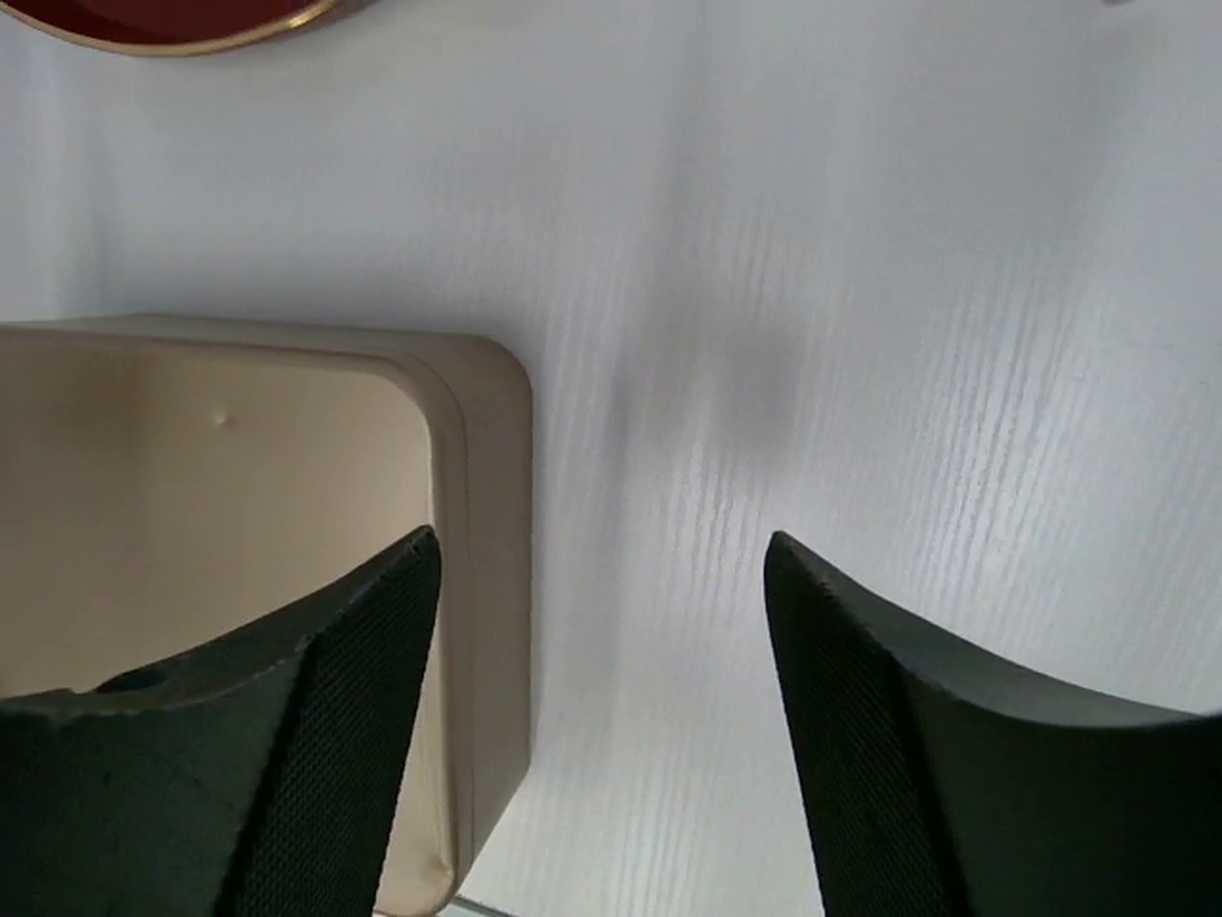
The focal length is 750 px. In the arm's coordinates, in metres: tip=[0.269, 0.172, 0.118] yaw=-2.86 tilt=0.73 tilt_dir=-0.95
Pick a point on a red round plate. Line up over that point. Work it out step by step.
Red round plate: pixel (138, 33)
Going straight down, the gripper lands at: (692, 458)
Offset right in the image ≈ -0.181 m
Offset up in the image ≈ 0.135 m
Image right, in the arm's axes = (cos(yaw), sin(yaw)) = (cos(-2.86), sin(-2.86)) = (-0.961, -0.278)
Image up, in the arm's axes = (-sin(yaw), cos(yaw)) = (0.278, -0.961)
Move = offset right × image right + offset up × image up = -0.181 × (-0.961, -0.278) + 0.135 × (0.278, -0.961) = (0.211, -0.079) m
Target = tip + move = (0.269, 0.172) + (0.211, -0.079) = (0.480, 0.093) m
Distance to move = √(0.211² + (-0.079)²) = 0.225 m
Lined up before moving (within 0.02 m)? 0.225 ≥ 0.02, so no
